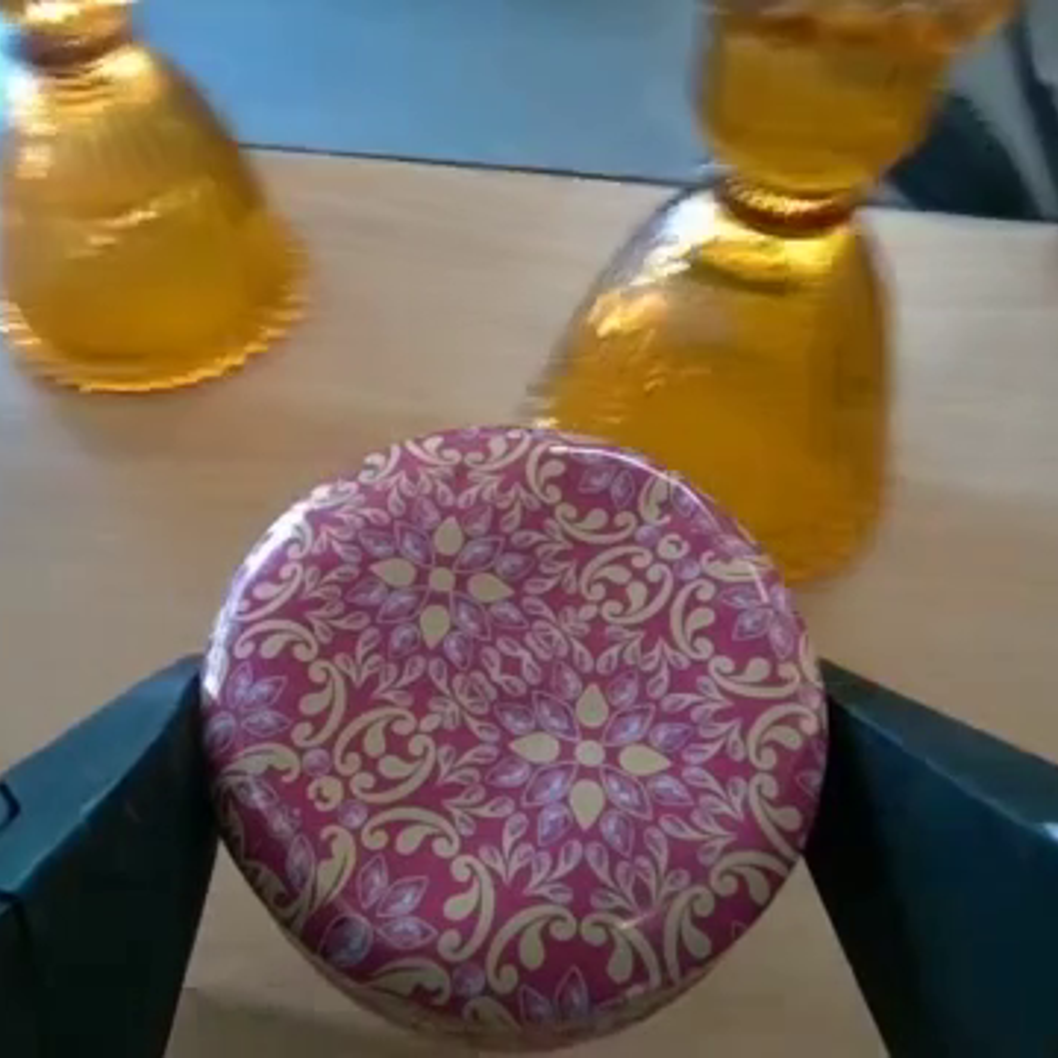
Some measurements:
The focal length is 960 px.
(1) How much jaw opening does the pink patterned round holder require in cm?
Solution: 6 centimeters, roughly.
